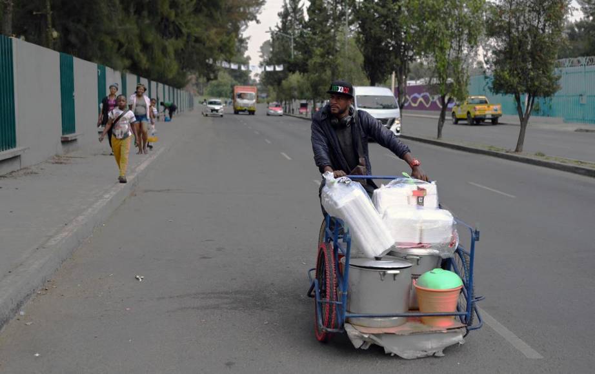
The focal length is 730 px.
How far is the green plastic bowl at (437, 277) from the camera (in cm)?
451.6
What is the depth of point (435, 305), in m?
4.50
